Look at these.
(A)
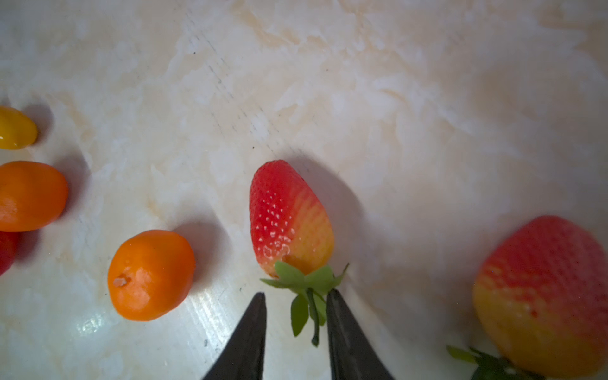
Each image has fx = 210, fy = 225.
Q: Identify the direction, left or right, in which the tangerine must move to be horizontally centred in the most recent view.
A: right
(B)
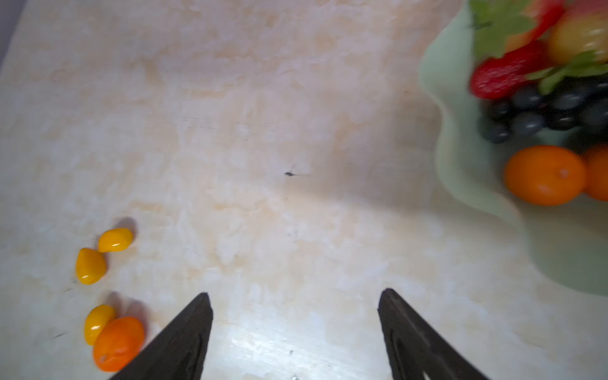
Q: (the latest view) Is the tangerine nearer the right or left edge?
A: right
